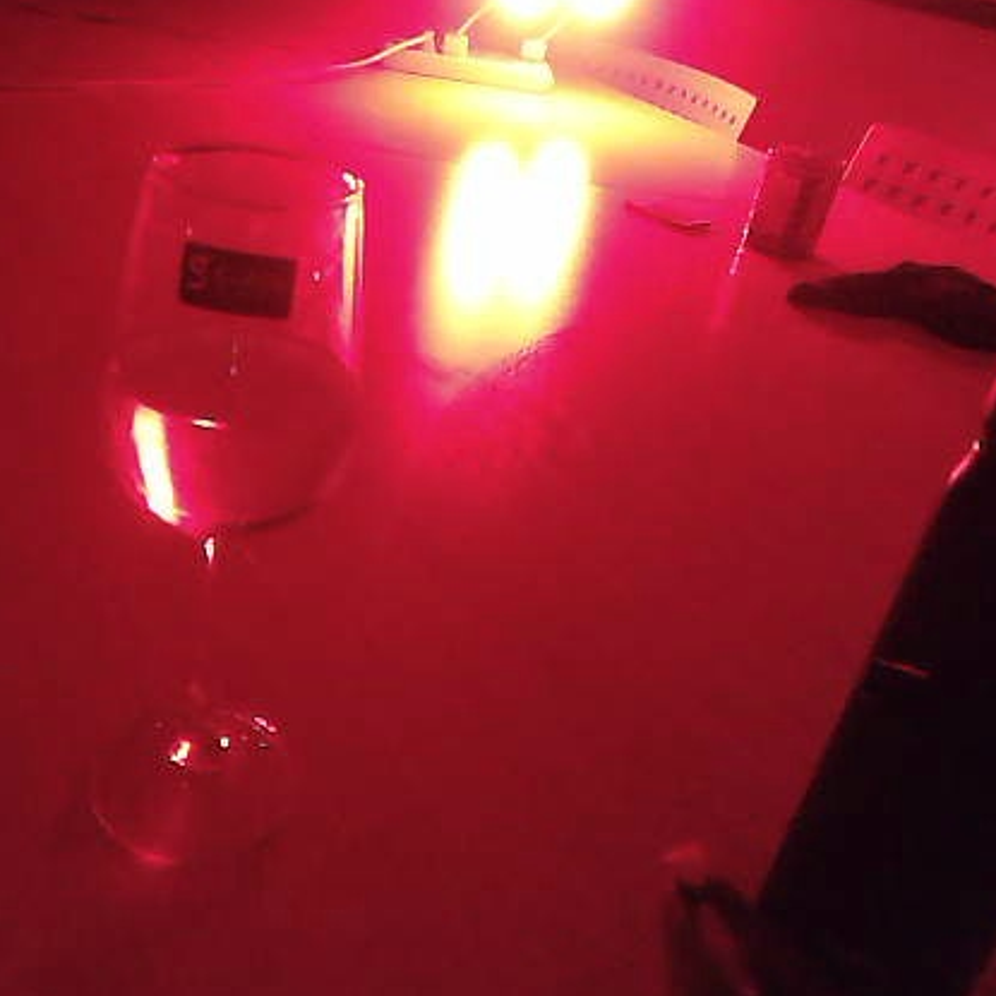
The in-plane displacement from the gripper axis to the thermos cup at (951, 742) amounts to 16.9 centimeters right and 13.5 centimeters down.
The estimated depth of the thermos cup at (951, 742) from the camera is 29.2 centimeters.
